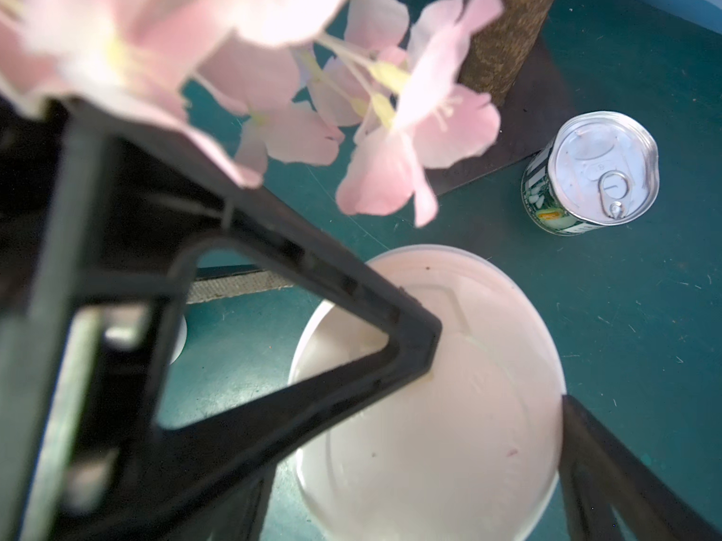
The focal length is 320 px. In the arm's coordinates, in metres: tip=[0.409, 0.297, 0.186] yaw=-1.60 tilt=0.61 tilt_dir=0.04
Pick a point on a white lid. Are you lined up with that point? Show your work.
White lid: pixel (438, 465)
Where the gripper would land if lowered vertically: (408, 429)
Offset right in the image ~ 0.009 m
Offset up in the image ~ -0.009 m
Image right, in the arm's axes = (cos(yaw), sin(yaw)) = (cos(-1.60), sin(-1.60)) = (-0.029, -1.000)
Image up, in the arm's axes = (-sin(yaw), cos(yaw)) = (1.000, -0.029)
Move = offset right * image right + offset up * image up = 0.009 * (-0.029, -1.000) + (-0.009) * (1.000, -0.029) = (-0.009, -0.009) m
Target = tip + move = (0.409, 0.297) + (-0.009, -0.009) = (0.400, 0.288) m
Distance to move = sqrt((-0.009)**2 + (-0.009)**2) = 0.013 m
Lined up (within 0.02 m)? 0.013 < 0.02, so yes
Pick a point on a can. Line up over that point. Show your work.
Can: pixel (589, 180)
Where the gripper would land if lowered vertically: (408, 429)
Offset right in the image ~ 0.118 m
Offset up in the image ~ 0.112 m
Image right, in the arm's axes = (cos(yaw), sin(yaw)) = (cos(-1.60), sin(-1.60)) = (-0.029, -1.000)
Image up, in the arm's axes = (-sin(yaw), cos(yaw)) = (1.000, -0.029)
Move = offset right * image right + offset up * image up = 0.118 * (-0.029, -1.000) + 0.112 * (1.000, -0.029) = (0.109, -0.121) m
Target = tip + move = (0.409, 0.297) + (0.109, -0.121) = (0.518, 0.176) m
Distance to move = sqrt(0.109**2 + (-0.121)**2) = 0.163 m
Lined up to begin with (within 0.02 m)? 0.163 >= 0.02, so no
